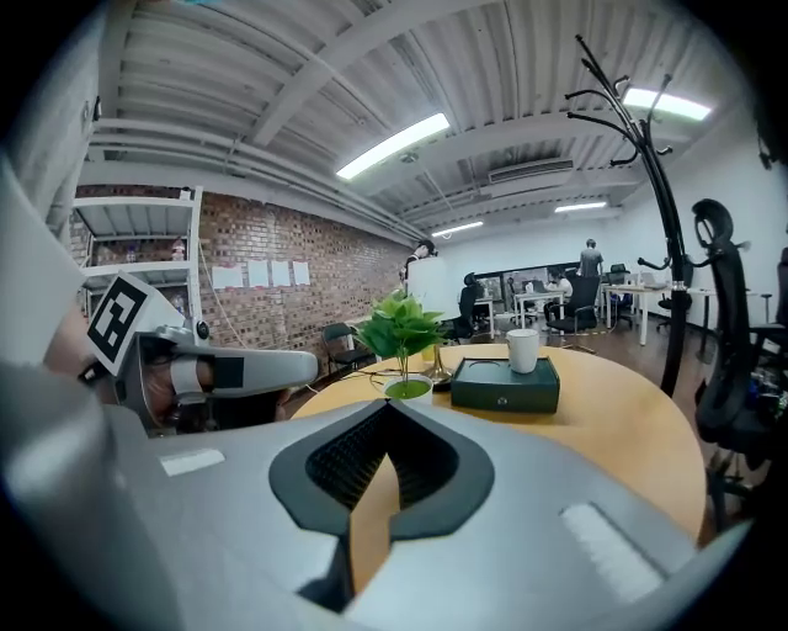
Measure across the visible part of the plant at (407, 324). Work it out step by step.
Real size ≈ 12.0 cm
Edges: (380, 357), (423, 307)
Apparent size = √((423 − 380)² + (357 − 307)²) = 66 px
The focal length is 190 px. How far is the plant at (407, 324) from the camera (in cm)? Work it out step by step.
Distance from the camera = focal length × real size / apparent size = 190 × 12.0 / 66 = 34.5 cm
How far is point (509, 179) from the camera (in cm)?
232.8
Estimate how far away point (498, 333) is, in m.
3.611
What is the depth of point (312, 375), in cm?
13.8
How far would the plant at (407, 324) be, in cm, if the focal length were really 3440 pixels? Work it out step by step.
Distance from the camera = focal length × real size / apparent size = 3440 × 12.0 / 66 = 625.5 cm
